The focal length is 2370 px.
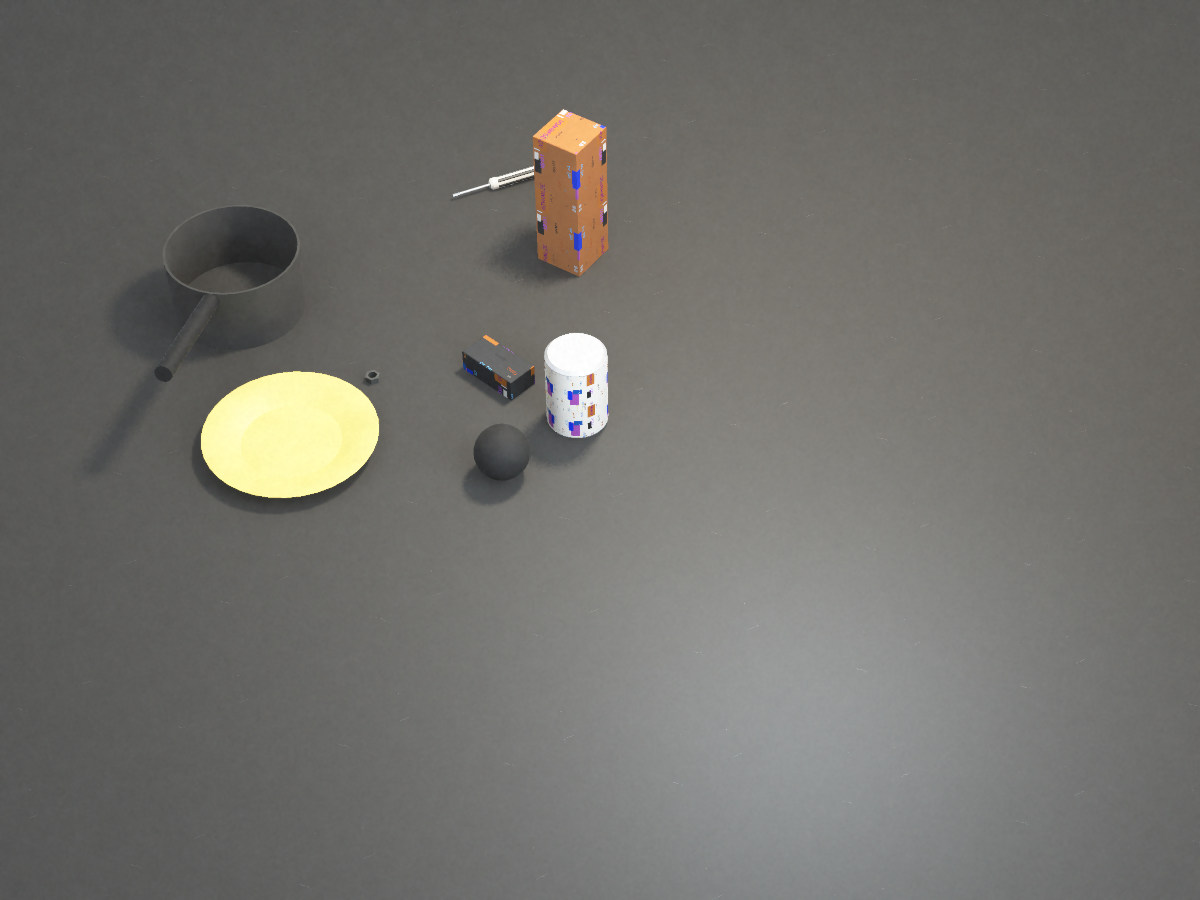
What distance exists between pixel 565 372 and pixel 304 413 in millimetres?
338

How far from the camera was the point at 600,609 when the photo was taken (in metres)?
2.643

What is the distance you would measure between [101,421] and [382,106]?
685mm

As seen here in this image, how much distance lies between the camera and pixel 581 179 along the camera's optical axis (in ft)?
9.617

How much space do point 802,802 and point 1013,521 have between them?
18.67 inches

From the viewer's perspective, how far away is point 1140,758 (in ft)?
8.163

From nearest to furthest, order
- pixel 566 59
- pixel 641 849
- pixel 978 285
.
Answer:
pixel 641 849 → pixel 978 285 → pixel 566 59

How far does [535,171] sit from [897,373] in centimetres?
51.5

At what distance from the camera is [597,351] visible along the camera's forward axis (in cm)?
277.7

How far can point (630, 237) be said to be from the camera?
3089mm

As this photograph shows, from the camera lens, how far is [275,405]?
287.1 centimetres

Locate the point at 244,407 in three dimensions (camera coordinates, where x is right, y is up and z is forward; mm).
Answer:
(-430, 51, 2862)

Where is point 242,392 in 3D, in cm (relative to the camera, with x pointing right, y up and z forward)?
(-43.4, 7.0, 287.3)

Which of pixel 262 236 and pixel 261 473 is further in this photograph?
pixel 262 236

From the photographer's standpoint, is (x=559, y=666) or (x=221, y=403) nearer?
(x=559, y=666)

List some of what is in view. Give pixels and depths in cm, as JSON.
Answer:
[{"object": "box", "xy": [571, 192], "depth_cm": 294.2}]

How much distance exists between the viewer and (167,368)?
2.748 m

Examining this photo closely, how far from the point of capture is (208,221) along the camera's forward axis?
9.846ft
